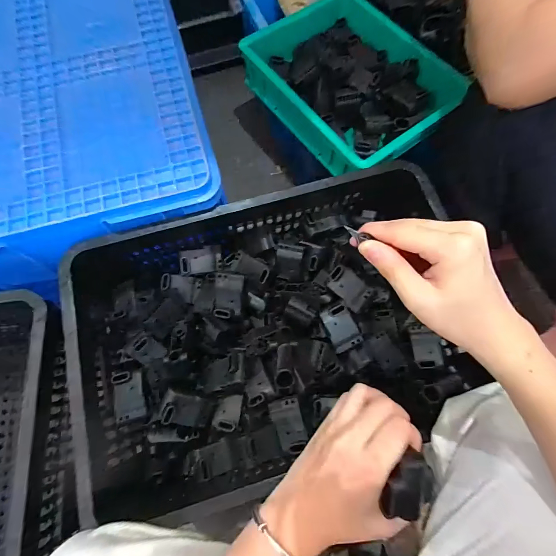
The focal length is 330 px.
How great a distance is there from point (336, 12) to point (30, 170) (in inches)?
23.44

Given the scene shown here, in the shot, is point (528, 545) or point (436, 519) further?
point (436, 519)

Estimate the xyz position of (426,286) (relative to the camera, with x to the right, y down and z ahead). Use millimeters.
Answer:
(94, 5, 212)

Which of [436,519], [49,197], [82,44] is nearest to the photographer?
[436,519]

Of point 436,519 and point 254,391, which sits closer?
point 436,519

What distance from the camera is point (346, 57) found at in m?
0.551

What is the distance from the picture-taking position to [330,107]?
22.25 inches

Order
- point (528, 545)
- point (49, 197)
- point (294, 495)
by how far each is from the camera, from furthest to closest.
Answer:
1. point (49, 197)
2. point (528, 545)
3. point (294, 495)

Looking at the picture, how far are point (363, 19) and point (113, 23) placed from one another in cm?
44.0

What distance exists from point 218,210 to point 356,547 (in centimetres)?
65.6

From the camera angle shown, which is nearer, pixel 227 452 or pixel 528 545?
pixel 528 545

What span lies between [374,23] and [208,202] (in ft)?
1.557

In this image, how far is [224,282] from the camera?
1.580ft

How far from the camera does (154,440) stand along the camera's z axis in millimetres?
438

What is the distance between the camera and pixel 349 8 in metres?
0.594

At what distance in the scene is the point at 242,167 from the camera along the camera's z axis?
801 millimetres

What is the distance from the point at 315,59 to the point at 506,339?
54.6 cm

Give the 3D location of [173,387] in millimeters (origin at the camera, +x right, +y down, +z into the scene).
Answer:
(-154, 160, 481)

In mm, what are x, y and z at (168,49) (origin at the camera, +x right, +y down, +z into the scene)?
(-173, -361, 500)

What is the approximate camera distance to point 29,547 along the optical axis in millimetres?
356

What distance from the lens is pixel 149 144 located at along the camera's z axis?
1.497ft

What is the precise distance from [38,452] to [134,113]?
1.522ft

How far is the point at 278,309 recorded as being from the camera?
1.698ft
